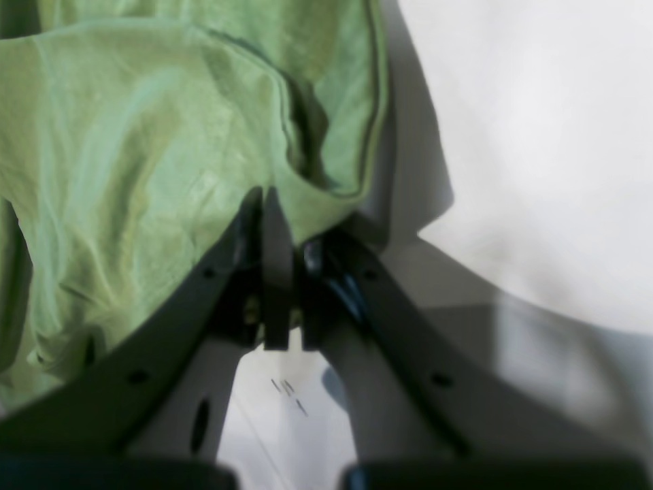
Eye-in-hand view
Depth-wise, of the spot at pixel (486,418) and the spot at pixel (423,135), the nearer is the spot at pixel (486,418).
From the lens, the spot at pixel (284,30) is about 0.100m away.
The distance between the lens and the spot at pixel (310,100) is 0.103m.
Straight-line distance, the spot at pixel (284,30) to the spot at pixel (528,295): 0.091m.
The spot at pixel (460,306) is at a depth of 0.102m.
